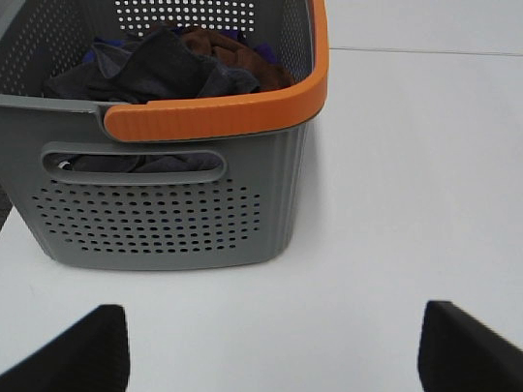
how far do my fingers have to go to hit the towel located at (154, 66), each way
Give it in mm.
Left 101mm / up 41mm / forward 349mm
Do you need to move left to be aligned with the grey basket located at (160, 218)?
Yes
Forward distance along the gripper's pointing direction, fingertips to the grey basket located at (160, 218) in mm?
Around 242mm
